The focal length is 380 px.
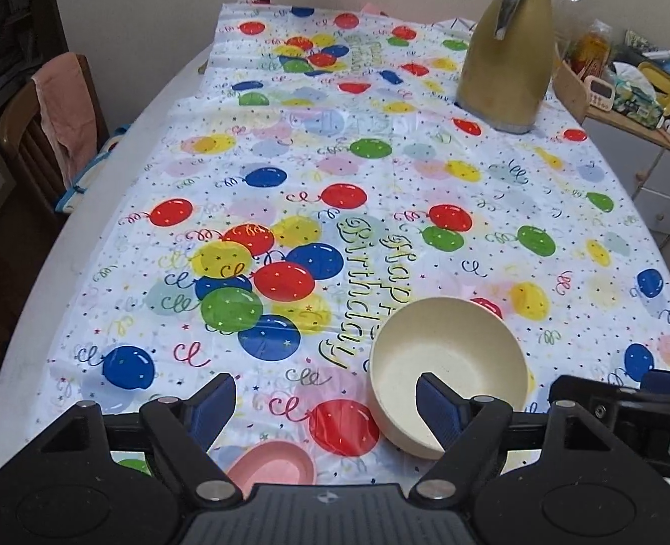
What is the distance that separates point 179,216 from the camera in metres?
0.367

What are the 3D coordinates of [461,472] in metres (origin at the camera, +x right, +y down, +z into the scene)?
(0.025, 0.039, 0.063)

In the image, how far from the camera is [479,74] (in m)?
0.475

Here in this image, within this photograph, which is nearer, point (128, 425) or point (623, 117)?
point (128, 425)

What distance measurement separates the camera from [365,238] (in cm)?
35.6

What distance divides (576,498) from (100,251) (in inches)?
16.12

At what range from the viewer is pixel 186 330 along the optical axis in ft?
0.946

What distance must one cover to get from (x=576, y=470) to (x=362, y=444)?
0.683ft

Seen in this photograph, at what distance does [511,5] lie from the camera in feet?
1.156

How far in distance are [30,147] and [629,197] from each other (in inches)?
46.43

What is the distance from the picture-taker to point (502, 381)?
9.53 inches

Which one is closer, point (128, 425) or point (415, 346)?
point (128, 425)

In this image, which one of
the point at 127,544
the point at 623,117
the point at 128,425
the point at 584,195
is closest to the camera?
the point at 127,544

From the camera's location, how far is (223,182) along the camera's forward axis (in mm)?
394

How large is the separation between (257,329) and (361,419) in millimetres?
108

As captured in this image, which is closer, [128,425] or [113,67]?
[128,425]

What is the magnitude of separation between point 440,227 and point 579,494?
34.1cm

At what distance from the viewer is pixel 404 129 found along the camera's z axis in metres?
0.471

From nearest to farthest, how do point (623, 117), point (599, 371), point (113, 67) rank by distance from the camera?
point (599, 371) → point (623, 117) → point (113, 67)

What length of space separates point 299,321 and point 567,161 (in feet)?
1.579

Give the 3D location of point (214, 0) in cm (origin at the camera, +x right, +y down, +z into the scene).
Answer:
(-28.1, -65.7, 69.4)

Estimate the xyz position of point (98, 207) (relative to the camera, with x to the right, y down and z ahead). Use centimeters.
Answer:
(-27.6, -7.9, 37.2)

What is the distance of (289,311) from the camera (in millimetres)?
306
